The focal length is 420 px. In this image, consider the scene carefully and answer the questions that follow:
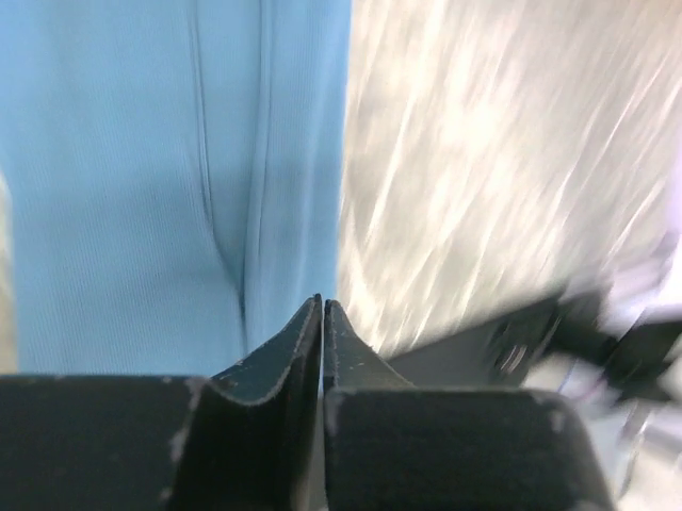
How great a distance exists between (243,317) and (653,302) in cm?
63.0

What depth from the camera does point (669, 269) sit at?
610 millimetres

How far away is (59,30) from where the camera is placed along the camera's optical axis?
0.595ft

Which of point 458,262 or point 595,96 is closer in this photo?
point 458,262

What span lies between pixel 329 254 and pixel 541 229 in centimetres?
24.4

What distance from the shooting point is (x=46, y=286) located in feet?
0.660

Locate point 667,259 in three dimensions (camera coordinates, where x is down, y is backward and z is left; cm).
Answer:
(0.1, -59.6, -47.5)

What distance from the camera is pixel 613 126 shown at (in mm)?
440

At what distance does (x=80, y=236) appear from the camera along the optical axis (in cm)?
20.4

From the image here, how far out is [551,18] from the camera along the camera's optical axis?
1.145 feet

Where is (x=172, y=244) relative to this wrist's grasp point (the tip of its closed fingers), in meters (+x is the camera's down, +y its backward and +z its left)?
(-0.025, -0.079, 0.086)

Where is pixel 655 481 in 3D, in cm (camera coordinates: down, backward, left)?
(38.7, -71.5, -54.8)

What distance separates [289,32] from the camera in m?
0.235

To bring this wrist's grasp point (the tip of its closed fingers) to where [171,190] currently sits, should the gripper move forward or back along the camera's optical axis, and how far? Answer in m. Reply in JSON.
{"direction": "forward", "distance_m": 0.072}

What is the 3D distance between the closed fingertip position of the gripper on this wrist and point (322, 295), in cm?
14.1

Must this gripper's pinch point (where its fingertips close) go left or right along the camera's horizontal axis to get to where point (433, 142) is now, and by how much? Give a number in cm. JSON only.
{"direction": "right", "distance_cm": 7.6}

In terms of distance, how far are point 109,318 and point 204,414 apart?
21.6 cm

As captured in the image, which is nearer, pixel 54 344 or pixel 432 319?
pixel 54 344

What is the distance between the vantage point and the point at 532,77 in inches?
13.89

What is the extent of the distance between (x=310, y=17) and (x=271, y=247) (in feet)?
0.449

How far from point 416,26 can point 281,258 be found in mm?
180

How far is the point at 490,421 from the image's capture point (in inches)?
1.25

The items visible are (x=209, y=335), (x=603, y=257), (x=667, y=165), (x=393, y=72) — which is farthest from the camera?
(x=667, y=165)

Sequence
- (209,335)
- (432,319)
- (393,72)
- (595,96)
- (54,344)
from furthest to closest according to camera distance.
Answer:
1. (595,96)
2. (432,319)
3. (393,72)
4. (209,335)
5. (54,344)

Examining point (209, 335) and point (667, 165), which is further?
point (667, 165)

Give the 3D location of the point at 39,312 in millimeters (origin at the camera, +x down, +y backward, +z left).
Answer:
(27, -202, 147)

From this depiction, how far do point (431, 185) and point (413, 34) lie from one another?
0.346 feet
